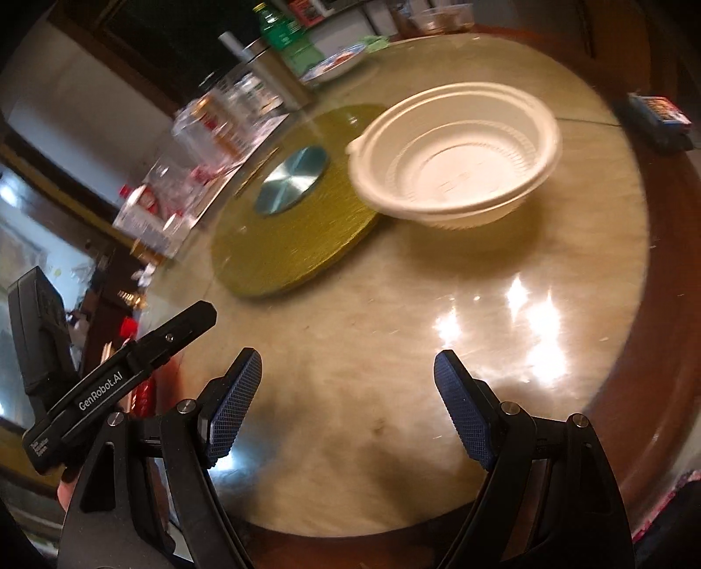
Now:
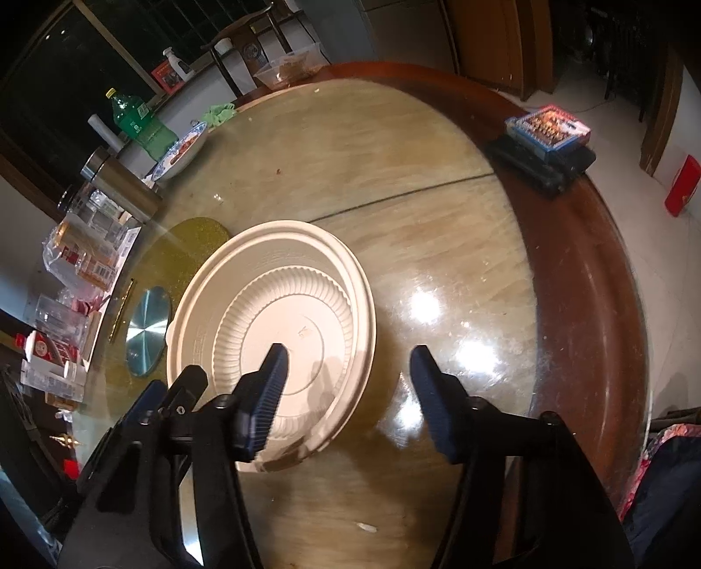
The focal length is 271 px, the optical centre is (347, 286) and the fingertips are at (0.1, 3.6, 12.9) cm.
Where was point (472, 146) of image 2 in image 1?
[605, 105]
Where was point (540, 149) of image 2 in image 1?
[653, 118]
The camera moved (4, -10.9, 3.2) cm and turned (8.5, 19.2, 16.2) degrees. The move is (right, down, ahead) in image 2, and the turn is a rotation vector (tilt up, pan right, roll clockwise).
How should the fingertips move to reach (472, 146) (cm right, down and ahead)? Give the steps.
In image 1: (605, 105)
Lens distortion: too large to triangulate
Depth by eye ≈ 23.1 cm
Right of the camera ≈ 12.9 cm
Down from the camera ≈ -14.5 cm
From the fingertips = (right, down, depth) - fingertips = (12.9, -14.5, 23.1) - (0.1, 3.6, 12.9) = (12.8, -18.1, 10.2) cm
Would the fingertips close on that exact spot? no
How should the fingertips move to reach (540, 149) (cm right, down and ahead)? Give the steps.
In image 1: (653, 118)
Lens distortion: too large to triangulate
Depth by eye ≈ 17.2 cm
Right of the camera ≈ 17.3 cm
Down from the camera ≈ -12.2 cm
From the fingertips = (right, down, depth) - fingertips = (17.3, -12.2, 17.2) - (0.1, 3.6, 12.9) = (17.2, -15.8, 4.3) cm
Would the fingertips close on that exact spot? no
